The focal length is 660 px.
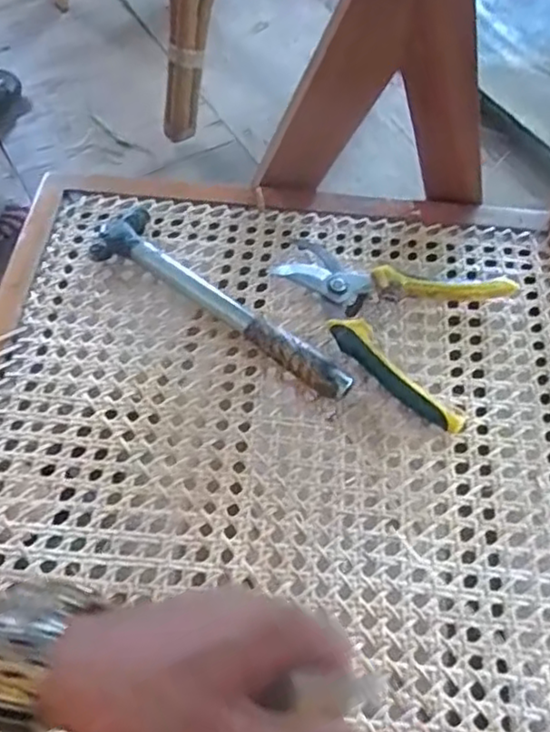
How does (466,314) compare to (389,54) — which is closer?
(389,54)

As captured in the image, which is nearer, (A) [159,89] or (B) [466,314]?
(B) [466,314]

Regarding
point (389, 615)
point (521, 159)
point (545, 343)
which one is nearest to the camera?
point (389, 615)

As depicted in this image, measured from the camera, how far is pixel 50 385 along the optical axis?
47.4 cm

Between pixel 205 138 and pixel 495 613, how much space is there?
1.05 meters

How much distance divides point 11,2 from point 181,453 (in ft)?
4.63

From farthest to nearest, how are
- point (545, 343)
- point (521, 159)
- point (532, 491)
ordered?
point (521, 159)
point (545, 343)
point (532, 491)

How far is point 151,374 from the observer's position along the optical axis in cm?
47.9

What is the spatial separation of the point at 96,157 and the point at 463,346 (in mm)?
955

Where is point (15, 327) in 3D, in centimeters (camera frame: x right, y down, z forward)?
(-19.3, -2.9, 49.6)

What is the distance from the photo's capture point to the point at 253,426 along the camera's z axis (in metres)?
0.46

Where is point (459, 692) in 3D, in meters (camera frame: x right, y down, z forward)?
(0.106, 0.187, 0.384)

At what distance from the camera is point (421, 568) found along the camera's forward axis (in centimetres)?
41.7

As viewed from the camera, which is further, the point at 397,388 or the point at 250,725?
the point at 397,388

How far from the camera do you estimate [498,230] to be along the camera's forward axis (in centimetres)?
55.0

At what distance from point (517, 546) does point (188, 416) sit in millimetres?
233

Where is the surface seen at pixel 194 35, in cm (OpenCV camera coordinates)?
(-13.1, -54.0, 106.9)

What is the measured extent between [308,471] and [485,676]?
0.16 meters

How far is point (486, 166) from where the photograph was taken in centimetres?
121.3

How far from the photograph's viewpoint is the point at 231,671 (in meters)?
0.27

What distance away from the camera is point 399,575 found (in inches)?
16.32

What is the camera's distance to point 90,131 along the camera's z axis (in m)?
1.24

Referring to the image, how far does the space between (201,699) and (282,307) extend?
1.013ft
